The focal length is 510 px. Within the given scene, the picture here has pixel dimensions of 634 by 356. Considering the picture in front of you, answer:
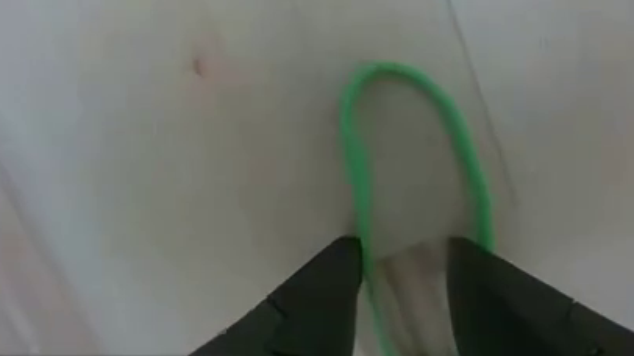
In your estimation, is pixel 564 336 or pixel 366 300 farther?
pixel 366 300

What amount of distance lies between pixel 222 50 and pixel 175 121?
0.052 ft

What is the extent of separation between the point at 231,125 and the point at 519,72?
0.179 ft

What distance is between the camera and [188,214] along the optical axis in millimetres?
101

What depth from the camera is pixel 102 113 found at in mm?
95

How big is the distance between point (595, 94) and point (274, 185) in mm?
64

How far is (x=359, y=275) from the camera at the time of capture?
0.316 feet

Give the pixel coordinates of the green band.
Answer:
(416, 197)

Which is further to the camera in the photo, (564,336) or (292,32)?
(292,32)

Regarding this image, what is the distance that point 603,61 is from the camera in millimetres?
91

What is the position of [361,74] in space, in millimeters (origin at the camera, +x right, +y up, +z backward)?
(8, 19, -93)

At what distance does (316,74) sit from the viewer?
0.305 ft

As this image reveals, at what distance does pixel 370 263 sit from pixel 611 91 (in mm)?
57

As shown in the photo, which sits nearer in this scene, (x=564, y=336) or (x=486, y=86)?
(x=564, y=336)

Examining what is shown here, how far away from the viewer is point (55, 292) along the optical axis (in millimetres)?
106

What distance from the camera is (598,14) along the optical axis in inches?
3.50

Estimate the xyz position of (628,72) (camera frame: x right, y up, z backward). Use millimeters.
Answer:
(59, 20, -92)

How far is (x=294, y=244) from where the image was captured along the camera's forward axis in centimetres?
10.2
